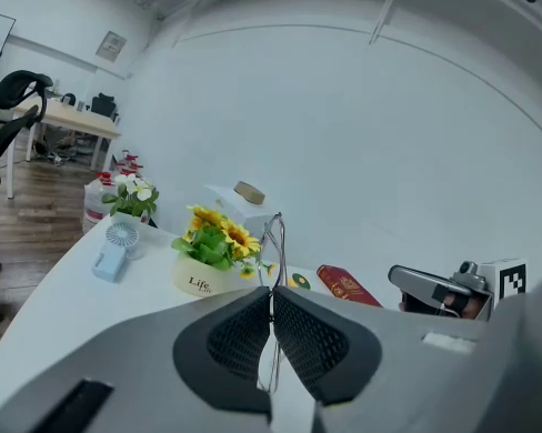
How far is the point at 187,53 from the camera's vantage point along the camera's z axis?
55.16 inches

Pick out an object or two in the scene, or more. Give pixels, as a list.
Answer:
- thin wire glasses (275,234)

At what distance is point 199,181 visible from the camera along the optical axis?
1.199 meters

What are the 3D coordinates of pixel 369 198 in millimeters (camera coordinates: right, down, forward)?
(473, -82, 735)

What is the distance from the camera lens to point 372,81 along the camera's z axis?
0.676m

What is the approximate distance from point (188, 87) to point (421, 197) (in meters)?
2.112

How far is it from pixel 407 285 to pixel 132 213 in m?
0.492

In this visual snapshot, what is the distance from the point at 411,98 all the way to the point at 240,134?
1.054 m

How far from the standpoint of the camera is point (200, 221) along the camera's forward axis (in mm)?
341

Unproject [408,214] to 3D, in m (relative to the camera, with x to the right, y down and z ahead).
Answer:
(0.643, 0.004, 0.659)

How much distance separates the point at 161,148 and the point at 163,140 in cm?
8.5

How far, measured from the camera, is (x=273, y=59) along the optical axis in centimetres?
92.7

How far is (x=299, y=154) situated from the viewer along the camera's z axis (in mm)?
877

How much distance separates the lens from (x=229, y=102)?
1.090 m

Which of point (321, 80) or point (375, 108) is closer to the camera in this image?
point (375, 108)

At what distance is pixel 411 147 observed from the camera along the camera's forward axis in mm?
631

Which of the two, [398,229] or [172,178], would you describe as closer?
[398,229]

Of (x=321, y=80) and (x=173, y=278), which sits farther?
(x=321, y=80)
